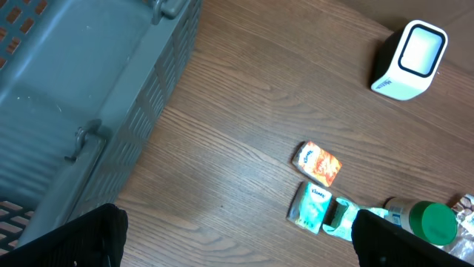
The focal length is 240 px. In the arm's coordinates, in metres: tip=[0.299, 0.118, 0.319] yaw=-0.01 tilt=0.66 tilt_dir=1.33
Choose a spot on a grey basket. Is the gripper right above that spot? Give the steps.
Grey basket: at (94, 54)
Spot straight below the gripper: (203, 187)
Gap right in the image ≈ -0.189 m
Gap up in the image ≈ 0.213 m
Image right, in the arm's axes = (cos(yaw), sin(yaw)) = (cos(-0.01), sin(-0.01)) = (1.000, -0.010)
Image up, in the arm's axes = (-sin(yaw), cos(yaw)) = (0.010, 1.000)
Move = gap right × image right + gap up × image up = -0.189 × (1.000, -0.010) + 0.213 × (0.010, 1.000) = (-0.187, 0.215) m
New position = tip + move = (0.299, 0.118) + (-0.187, 0.215) = (0.112, 0.333) m
Distance to move = √((-0.187)² + 0.215²) = 0.285 m
Lined up (within 0.02 m)? 0.285 ≥ 0.02, so no
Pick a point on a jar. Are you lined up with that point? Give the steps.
Jar: at (425, 218)
Spot straight below the gripper: (203, 187)
Gap right in the image ≈ 0.346 m
Gap up in the image ≈ -0.044 m
Image right, in the arm's axes = (cos(yaw), sin(yaw)) = (cos(-0.01), sin(-0.01)) = (1.000, -0.010)
Image up, in the arm's axes = (-sin(yaw), cos(yaw)) = (0.010, 1.000)
Move = gap right × image right + gap up × image up = 0.346 × (1.000, -0.010) + (-0.044) × (0.010, 1.000) = (0.346, -0.047) m
New position = tip + move = (0.299, 0.118) + (0.346, -0.047) = (0.645, 0.071) m
Distance to move = √(0.346² + (-0.047)²) = 0.349 m
Lined up (within 0.02 m)? 0.349 ≥ 0.02, so no
